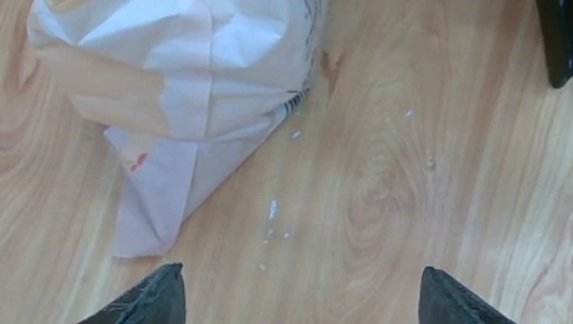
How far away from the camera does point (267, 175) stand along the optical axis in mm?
304

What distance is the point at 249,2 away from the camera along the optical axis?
7.53 inches

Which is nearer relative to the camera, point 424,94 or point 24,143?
point 424,94

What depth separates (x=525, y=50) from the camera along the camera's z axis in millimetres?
305

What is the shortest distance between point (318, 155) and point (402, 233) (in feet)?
0.18

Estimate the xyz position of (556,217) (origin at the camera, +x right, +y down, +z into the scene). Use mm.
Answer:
(121, 25, 280)

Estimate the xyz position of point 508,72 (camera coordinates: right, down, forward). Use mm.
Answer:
(106, -42, 303)

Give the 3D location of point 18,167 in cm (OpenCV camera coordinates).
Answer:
(-13.4, 0.3, 32.2)

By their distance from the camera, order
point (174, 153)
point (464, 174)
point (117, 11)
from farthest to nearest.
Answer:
point (464, 174)
point (174, 153)
point (117, 11)

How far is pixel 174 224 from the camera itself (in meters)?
0.29

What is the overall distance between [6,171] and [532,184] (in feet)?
0.84

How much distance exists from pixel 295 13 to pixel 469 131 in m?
0.13

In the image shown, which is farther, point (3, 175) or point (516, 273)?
point (3, 175)

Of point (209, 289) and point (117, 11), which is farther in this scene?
point (209, 289)

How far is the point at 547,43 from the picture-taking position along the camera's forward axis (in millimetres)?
298

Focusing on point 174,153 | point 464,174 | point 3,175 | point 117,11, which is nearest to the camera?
point 117,11

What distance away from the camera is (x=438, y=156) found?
295mm

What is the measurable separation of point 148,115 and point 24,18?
155 millimetres

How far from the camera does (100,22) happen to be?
187 mm

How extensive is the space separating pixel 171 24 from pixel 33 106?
0.565 ft

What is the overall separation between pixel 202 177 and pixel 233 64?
8.9 centimetres

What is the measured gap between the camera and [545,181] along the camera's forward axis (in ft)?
0.94

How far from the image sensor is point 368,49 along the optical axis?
31.6 centimetres
